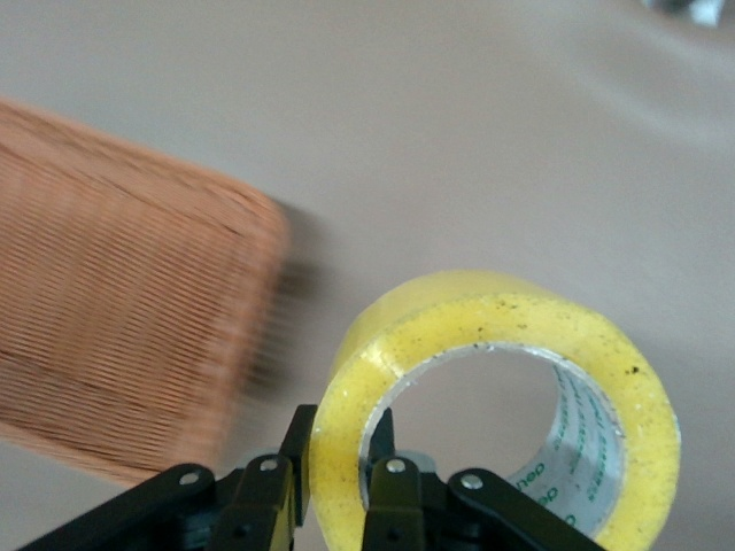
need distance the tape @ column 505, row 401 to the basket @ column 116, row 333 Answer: Approximately 13.6 in
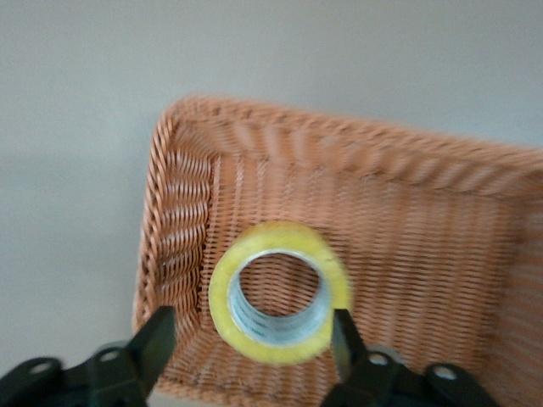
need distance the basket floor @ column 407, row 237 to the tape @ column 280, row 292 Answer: Approximately 5.1 in
